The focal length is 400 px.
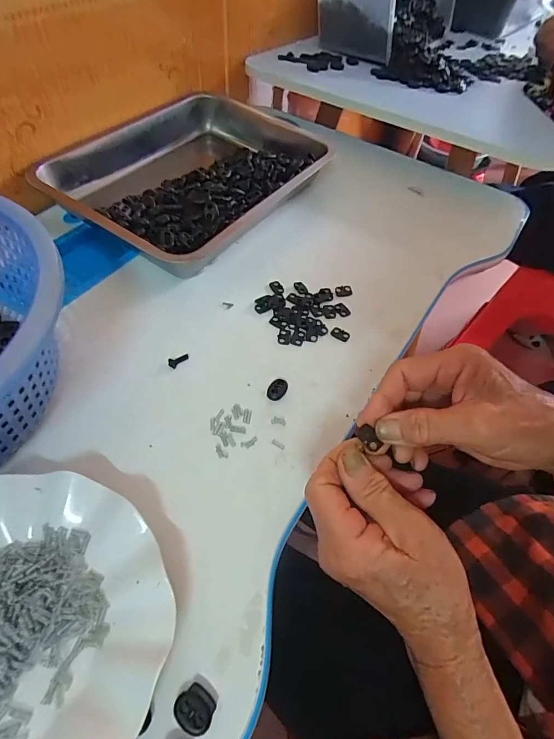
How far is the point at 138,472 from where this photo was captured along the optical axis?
0.298 metres

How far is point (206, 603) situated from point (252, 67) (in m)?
0.696

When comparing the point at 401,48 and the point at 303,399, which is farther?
the point at 401,48

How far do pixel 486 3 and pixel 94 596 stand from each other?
1.181 metres

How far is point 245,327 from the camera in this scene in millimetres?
388

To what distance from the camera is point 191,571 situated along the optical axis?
0.261 m

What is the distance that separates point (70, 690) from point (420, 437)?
0.243 metres

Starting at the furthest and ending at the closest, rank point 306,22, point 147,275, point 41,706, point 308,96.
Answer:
point 306,22 → point 308,96 → point 147,275 → point 41,706

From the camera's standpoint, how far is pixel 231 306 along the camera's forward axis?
404mm

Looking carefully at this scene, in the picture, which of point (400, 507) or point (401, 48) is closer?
point (400, 507)

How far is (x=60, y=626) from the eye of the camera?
9.17 inches

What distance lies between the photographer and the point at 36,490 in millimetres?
269

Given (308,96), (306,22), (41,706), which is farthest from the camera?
(306,22)

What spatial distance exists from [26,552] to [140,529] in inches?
2.93

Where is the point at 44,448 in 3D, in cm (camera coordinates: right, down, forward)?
(-17.6, 6.0, 30.3)

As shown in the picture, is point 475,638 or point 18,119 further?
point 18,119

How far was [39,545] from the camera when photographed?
0.258m

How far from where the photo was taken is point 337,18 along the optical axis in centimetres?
64.8

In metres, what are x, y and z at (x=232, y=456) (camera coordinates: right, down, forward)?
(-0.035, 0.067, 0.309)

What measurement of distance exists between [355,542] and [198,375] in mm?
196

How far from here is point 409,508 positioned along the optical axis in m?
0.230

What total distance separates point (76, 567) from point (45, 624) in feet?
0.105

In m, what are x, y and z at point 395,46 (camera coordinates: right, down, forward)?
(0.189, -0.513, 0.634)
